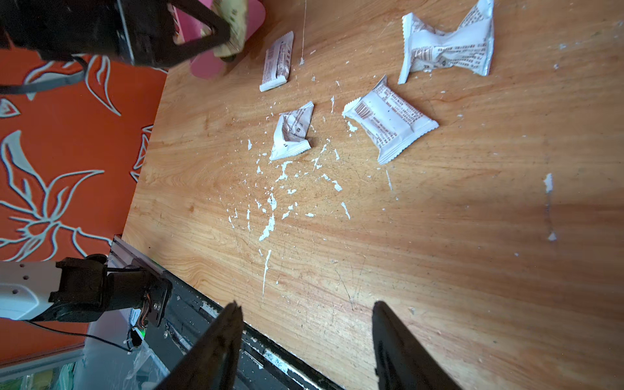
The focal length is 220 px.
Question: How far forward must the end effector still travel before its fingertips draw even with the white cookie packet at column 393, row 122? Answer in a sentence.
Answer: In the gripper's forward direction, the gap from the tips to the white cookie packet at column 393, row 122 measures 14.2 cm.

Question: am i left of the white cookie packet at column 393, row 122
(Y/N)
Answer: Y

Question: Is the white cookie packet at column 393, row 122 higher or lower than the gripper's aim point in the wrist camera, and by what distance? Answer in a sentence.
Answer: To bring the jaws onto the white cookie packet at column 393, row 122 vertically in the wrist view, the gripper should travel 5.1 cm up.

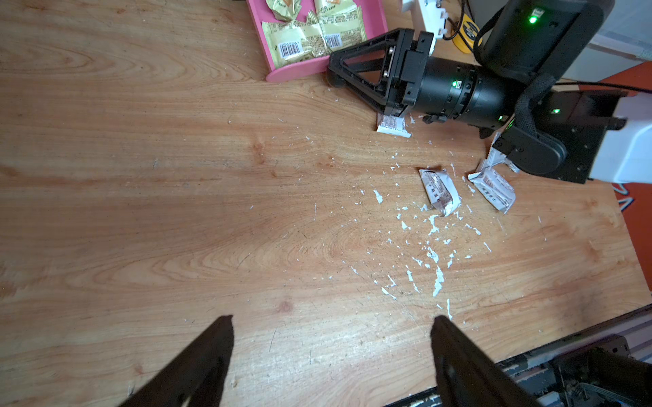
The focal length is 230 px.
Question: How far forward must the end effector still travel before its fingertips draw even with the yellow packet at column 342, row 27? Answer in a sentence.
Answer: In the gripper's forward direction, the gap from the tips to the yellow packet at column 342, row 27 measures 29.5 cm.

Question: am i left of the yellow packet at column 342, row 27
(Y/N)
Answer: Y

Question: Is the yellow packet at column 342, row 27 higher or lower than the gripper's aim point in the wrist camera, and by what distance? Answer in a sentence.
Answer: To bring the jaws onto the yellow packet at column 342, row 27 vertically in the wrist view, the gripper should travel 13.9 cm up.

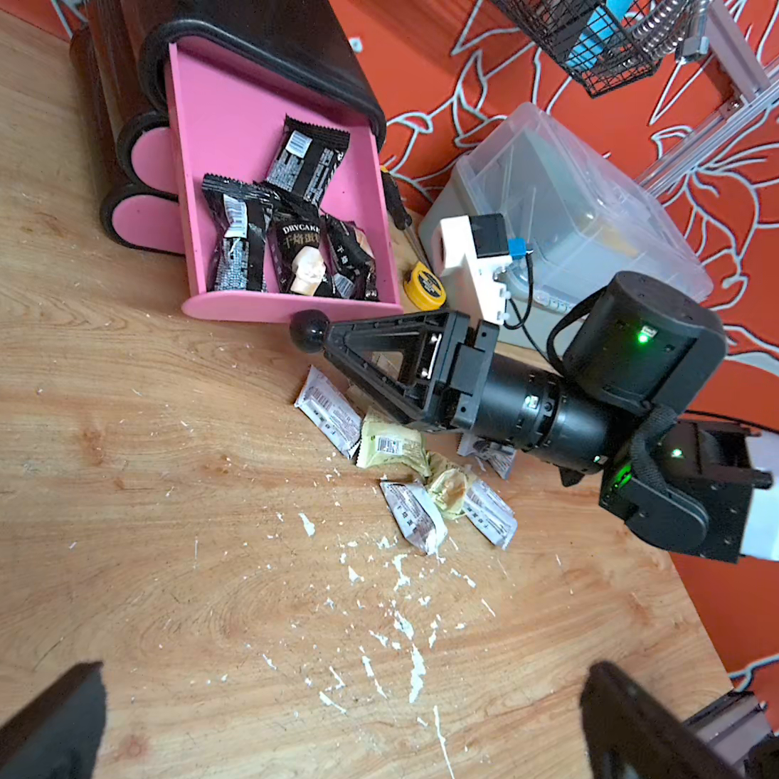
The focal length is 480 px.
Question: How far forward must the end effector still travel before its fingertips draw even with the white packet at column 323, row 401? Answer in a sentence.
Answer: In the gripper's forward direction, the gap from the tips to the white packet at column 323, row 401 measures 32.8 cm.

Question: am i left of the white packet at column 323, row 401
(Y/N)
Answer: N

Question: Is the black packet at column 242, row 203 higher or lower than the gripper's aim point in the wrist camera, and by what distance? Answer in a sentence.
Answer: To bring the jaws onto the black packet at column 242, row 203 vertically in the wrist view, the gripper should travel 6.1 cm up.

